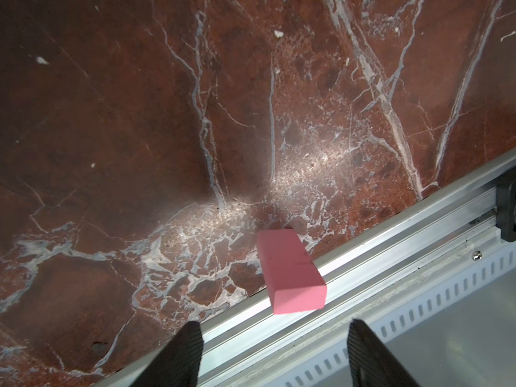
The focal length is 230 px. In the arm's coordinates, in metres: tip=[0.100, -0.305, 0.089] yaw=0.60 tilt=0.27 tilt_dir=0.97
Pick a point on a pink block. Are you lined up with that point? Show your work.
Pink block: at (295, 283)
Spot straight below the gripper: (258, 276)
Error right in the picture ≈ 0.017 m
Error up in the picture ≈ 0.002 m
Picture right, in the arm's axes = (cos(yaw), sin(yaw)) = (cos(0.60), sin(0.60)) = (0.825, 0.565)
Picture up, in the arm's axes = (-sin(yaw), cos(yaw)) = (-0.565, 0.825)
Move = error right × picture right + error up × picture up = 0.017 × (0.825, 0.565) + 0.002 × (-0.565, 0.825) = (0.013, 0.011) m
Target = tip + move = (0.100, -0.305) + (0.013, 0.011) = (0.113, -0.294) m
Distance to move = √(0.013² + 0.011²) = 0.017 m
Lined up (within 0.02 m)? 0.017 < 0.02, so yes
